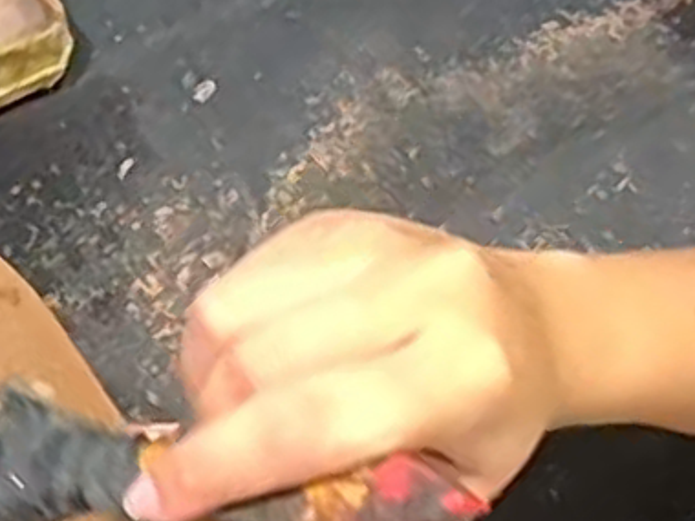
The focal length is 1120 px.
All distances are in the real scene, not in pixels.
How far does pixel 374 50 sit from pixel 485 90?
5.9cm

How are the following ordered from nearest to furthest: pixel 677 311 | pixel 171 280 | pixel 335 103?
pixel 677 311, pixel 171 280, pixel 335 103

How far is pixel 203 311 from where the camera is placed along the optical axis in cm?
23.6

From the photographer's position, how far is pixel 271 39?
0.560 m

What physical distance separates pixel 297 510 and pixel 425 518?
25 millimetres

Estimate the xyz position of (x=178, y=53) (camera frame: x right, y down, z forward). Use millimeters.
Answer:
(-83, -101, 547)

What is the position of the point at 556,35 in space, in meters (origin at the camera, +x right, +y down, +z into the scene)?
(0.105, -0.115, 0.598)

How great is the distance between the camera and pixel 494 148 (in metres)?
0.548

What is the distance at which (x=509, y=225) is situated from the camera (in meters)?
0.515

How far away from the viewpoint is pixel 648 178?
52.6 centimetres

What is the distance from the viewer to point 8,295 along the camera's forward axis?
1.032 feet

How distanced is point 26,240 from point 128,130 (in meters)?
0.073

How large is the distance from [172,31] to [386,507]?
386 mm

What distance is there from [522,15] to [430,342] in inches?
16.00

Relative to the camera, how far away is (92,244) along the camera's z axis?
52.3cm

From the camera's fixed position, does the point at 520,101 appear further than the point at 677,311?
Yes

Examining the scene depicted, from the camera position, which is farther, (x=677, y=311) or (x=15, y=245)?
(x=15, y=245)

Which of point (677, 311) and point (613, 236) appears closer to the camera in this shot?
point (677, 311)

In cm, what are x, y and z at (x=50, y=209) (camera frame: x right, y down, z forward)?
(-14.2, -2.5, 52.4)

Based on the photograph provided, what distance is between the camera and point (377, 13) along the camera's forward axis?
0.579 metres

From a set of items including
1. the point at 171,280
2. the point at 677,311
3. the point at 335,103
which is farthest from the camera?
the point at 335,103

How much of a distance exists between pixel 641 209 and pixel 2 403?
0.343 meters

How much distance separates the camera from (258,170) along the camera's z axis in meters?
0.548
